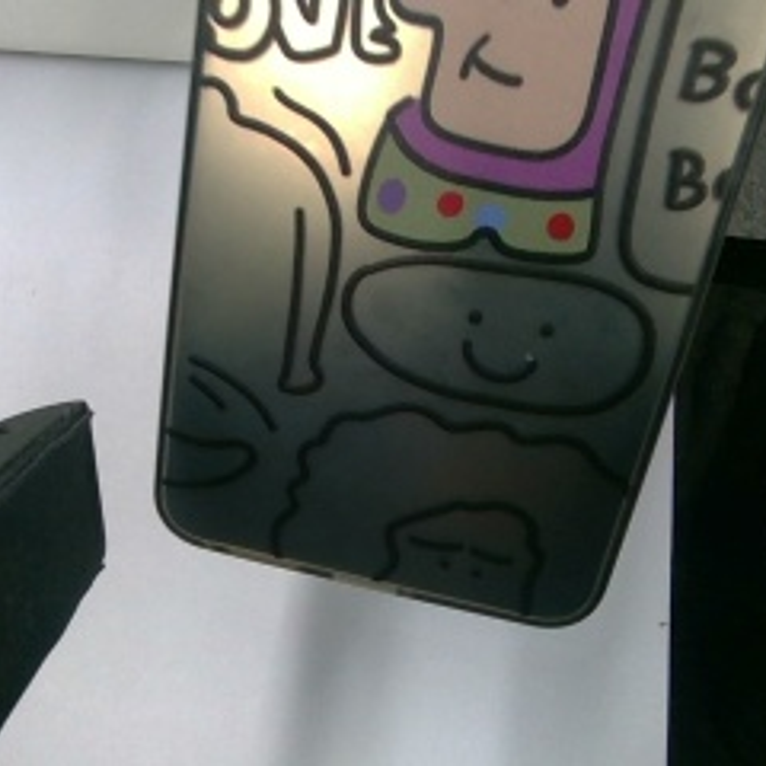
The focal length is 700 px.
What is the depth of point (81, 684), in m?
0.17
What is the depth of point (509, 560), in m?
0.11
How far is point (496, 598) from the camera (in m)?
0.12
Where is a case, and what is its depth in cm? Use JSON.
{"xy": [438, 320], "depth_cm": 10.4}
